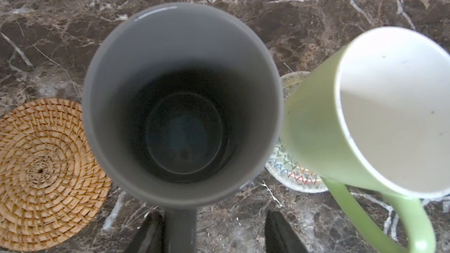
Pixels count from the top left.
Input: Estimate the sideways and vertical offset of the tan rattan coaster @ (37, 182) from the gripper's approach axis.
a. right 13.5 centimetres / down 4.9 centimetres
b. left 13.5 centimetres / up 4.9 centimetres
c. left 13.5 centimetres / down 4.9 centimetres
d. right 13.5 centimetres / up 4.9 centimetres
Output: c.
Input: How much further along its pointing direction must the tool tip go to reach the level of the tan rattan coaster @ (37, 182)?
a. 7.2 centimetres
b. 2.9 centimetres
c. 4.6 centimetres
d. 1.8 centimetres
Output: a.
